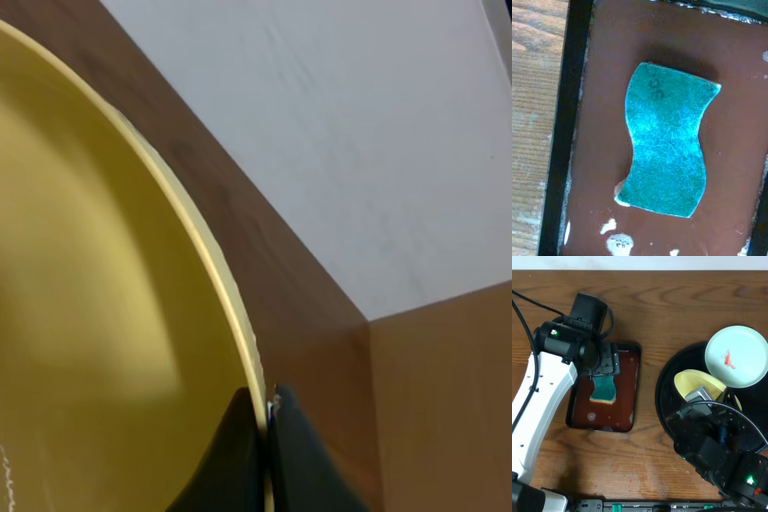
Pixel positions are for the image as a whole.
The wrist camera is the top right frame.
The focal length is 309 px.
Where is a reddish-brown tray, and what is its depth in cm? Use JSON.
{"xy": [565, 138], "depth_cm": 24.8}
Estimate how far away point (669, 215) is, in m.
0.279
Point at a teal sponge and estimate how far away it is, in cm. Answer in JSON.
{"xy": [664, 138], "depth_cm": 24.4}
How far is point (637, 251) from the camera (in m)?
0.283
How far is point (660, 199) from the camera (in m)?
0.252
